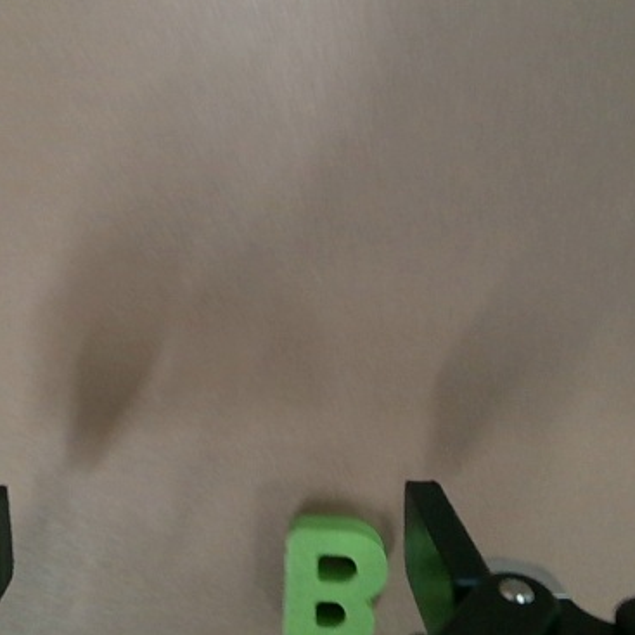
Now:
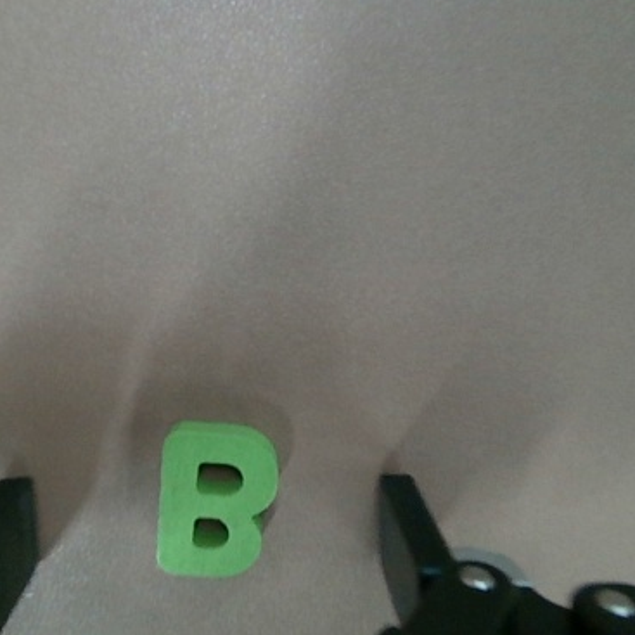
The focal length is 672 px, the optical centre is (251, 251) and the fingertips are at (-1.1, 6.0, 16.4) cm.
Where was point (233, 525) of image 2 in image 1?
[350, 608]
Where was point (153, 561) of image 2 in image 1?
out of view
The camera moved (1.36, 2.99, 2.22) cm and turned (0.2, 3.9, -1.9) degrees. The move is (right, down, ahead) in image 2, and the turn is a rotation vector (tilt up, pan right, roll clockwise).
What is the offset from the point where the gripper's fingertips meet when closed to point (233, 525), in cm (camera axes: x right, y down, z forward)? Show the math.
Match in image 1: (350, 608)
Lens distortion: small
Corrected for the turn = (350, 608) rotated by (-0.2, -3.9, 1.9) degrees = (292, 611)
Parallax in y = 611 - 525 = 86 px
Pixels from centre = 611 - 251 = 360 px
Depth = (focal length · move down - pixels from centre · move ahead) / parallax = (672 · 2.99 - 360 · 2.22) / 86 = (2009.28 - 799.2) / 86 = 1210.08 / 86 = 14.1 cm
Right of the camera = (x - centre x) · depth / focal length = (233 - 251) · 14.1 / 672 = -0.4 cm
Down from the camera = (y - centre y) · depth / focal length = (525 - 251) · 14.1 / 672 = 5.7 cm
Offset = (right, down, depth) - fingertips = (-0.4, 5.7, 14.1) - (-1.1, 6.0, 16.4) = (0.7, -0.3, -2.3) cm
Is that point where the fingertips would close? yes
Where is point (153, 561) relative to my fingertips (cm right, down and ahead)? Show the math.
Match in image 1: out of view, so can't triangulate
Depth by eye ≈ 14.8 cm
Right of the camera = (x - centre x) · depth / focal length = (153 - 251) · 14.8 / 672 = -2.2 cm
Down from the camera = (y - centre y) · depth / focal length = (561 - 251) · 14.8 / 672 = 6.8 cm
Offset = (right, down, depth) - fingertips = (-2.2, 6.8, 14.8) - (-1.1, 6.0, 16.4) = (-1.1, 0.8, -1.6) cm
Is that point where the fingertips would close? yes
